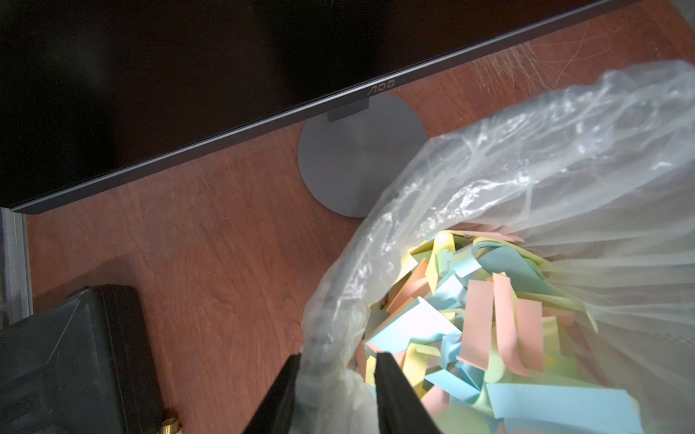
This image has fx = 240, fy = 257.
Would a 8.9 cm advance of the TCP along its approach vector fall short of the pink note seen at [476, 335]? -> no
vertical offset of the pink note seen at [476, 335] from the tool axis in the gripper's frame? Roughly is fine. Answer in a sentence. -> The up/down move of the end effector in its own frame that lines it up with the pink note seen at [476, 335] is 6 cm down.
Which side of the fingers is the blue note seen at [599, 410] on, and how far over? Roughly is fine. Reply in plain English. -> For the blue note seen at [599, 410]: 16 cm to the right.
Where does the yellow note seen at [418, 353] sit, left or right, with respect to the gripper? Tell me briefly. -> The yellow note seen at [418, 353]? right.
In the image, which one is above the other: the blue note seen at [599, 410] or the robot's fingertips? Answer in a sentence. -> The robot's fingertips appear above the blue note seen at [599, 410] in the image.
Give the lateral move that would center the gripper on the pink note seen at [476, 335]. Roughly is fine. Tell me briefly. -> Should be 9 cm to the right.
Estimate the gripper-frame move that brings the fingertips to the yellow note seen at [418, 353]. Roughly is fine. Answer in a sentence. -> In the tool frame, the offset from the fingertips to the yellow note seen at [418, 353] is 6 cm to the right, 8 cm down and 6 cm forward.
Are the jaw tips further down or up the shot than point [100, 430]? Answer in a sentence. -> The jaw tips are further up in the shot.
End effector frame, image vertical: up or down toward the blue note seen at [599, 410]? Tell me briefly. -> Down from the camera's view.
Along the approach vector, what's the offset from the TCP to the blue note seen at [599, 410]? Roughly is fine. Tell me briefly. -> About 2 cm along the axis.
